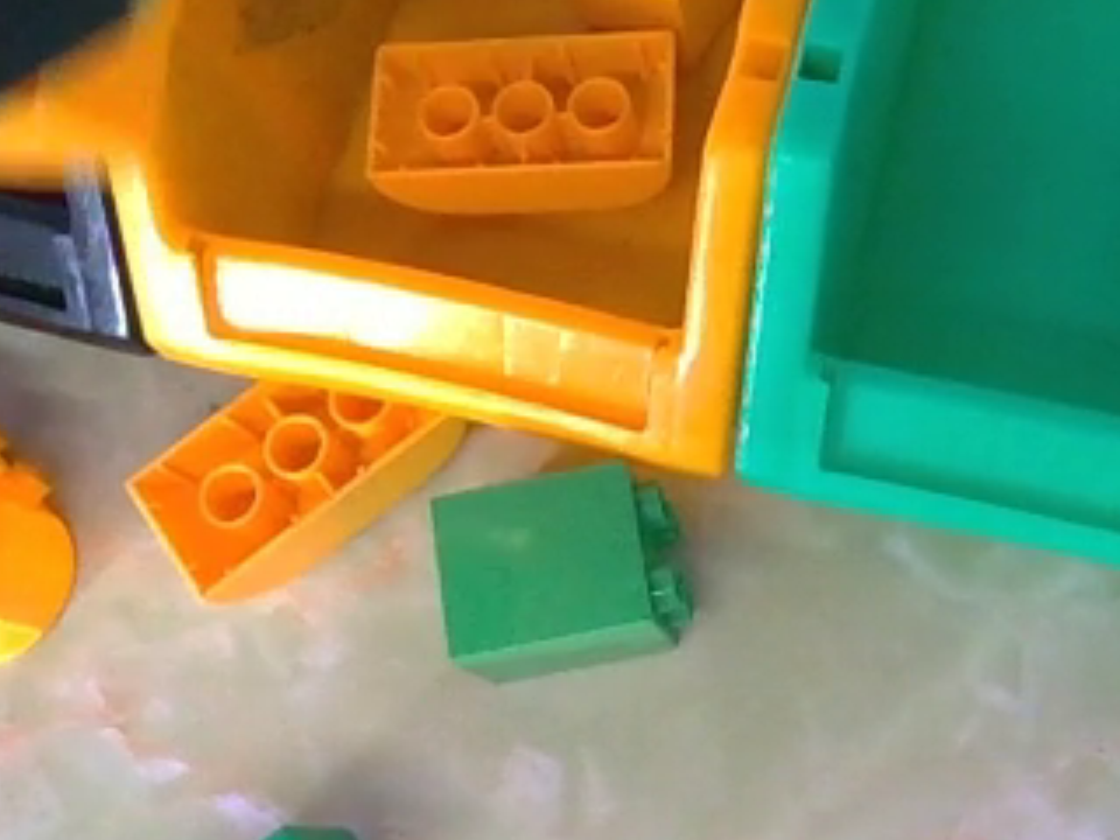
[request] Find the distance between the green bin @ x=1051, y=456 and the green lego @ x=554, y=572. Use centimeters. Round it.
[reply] around 9 cm
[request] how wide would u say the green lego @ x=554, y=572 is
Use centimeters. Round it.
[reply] around 5 cm
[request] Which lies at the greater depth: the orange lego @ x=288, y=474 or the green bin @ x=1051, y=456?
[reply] the orange lego
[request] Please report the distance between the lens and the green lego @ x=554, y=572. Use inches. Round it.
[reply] around 10 in
